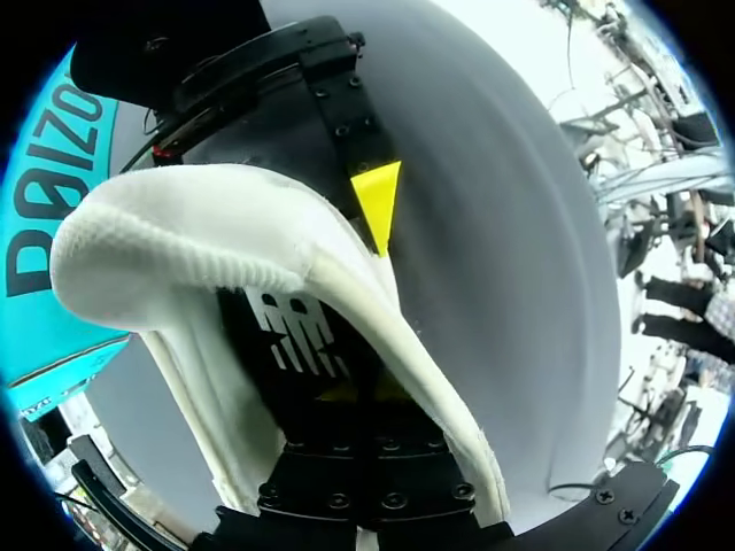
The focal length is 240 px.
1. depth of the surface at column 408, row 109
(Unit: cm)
12.4
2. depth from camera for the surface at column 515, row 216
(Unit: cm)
13.0
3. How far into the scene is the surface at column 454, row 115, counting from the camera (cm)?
12.5
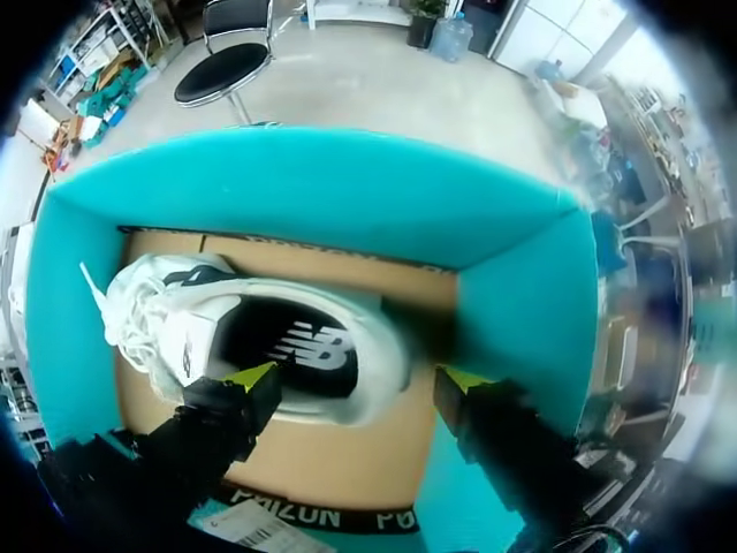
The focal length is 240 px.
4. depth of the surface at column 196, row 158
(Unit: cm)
7.8
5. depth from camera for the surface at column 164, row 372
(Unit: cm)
9.8
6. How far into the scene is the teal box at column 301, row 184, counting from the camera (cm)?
9.9
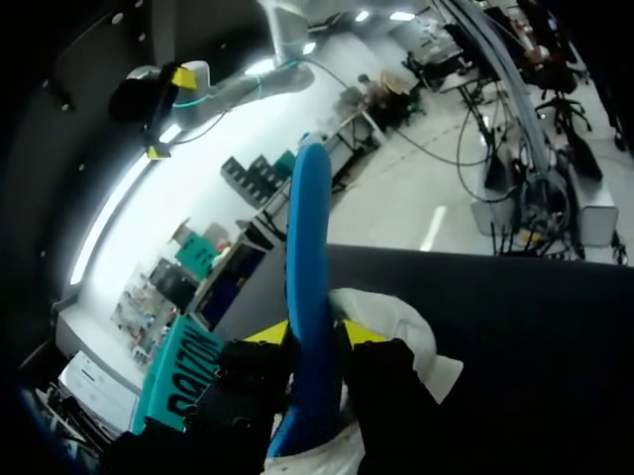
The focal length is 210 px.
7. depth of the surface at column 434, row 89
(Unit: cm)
339.7
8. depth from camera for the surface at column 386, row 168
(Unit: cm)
248.9
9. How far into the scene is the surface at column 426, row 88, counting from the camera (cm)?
363.6
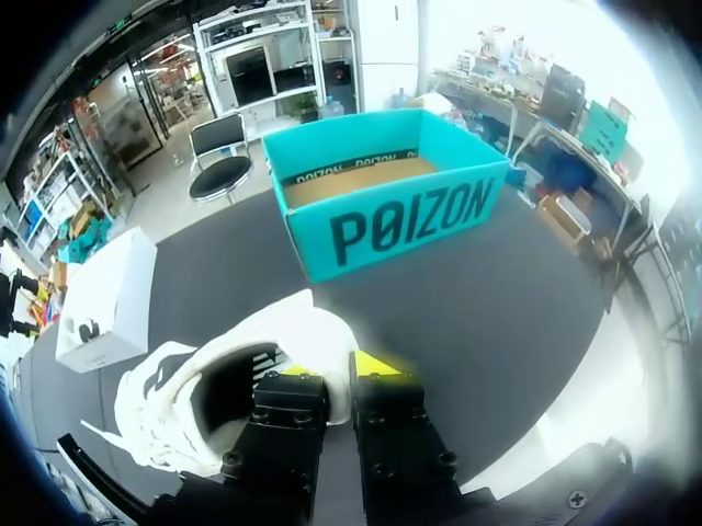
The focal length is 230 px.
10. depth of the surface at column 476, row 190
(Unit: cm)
33.6
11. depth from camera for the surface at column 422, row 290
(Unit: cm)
35.9
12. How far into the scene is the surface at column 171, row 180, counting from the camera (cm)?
227.9
